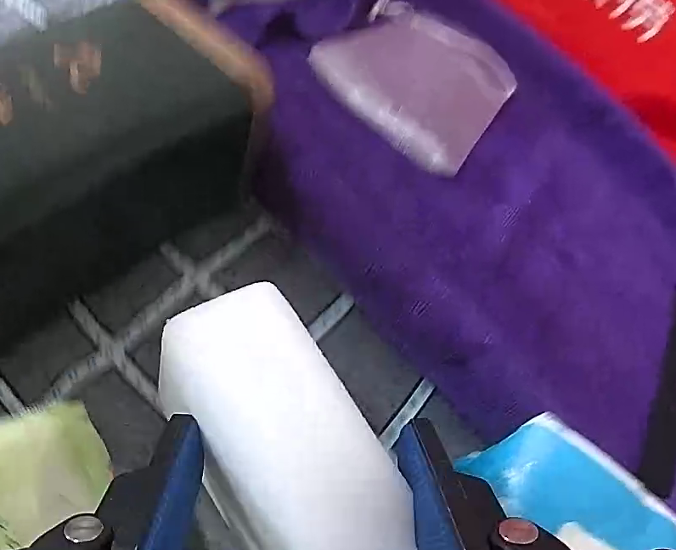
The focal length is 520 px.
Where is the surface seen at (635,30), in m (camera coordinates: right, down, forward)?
(0.174, -0.142, 0.243)

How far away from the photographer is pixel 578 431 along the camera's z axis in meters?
0.19

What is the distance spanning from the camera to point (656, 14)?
0.23 m

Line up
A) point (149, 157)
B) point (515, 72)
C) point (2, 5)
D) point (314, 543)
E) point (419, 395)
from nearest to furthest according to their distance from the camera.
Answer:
point (314, 543) → point (149, 157) → point (419, 395) → point (2, 5) → point (515, 72)

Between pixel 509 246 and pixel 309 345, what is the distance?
0.14 meters

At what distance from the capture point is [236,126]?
0.15m

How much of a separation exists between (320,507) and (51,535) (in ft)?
0.18

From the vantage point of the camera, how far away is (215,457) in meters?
0.11

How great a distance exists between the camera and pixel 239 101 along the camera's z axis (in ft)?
0.49

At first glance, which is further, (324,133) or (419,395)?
(324,133)

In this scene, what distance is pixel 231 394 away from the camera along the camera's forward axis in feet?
0.37

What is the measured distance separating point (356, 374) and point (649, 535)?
4.38 inches

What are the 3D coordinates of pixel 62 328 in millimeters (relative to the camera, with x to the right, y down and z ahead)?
(-91, 17, 156)

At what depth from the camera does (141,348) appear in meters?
0.16

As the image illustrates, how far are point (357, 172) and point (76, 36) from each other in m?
0.12

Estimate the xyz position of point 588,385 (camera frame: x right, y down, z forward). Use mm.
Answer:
(109, 46, 204)

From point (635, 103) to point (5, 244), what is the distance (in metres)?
0.32

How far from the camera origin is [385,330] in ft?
0.59

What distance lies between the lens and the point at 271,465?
106 millimetres

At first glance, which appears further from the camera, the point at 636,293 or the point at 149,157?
the point at 636,293

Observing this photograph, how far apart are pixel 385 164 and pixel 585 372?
0.13 meters

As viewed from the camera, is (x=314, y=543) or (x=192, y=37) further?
(x=192, y=37)

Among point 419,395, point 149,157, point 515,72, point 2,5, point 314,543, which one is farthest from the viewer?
point 515,72
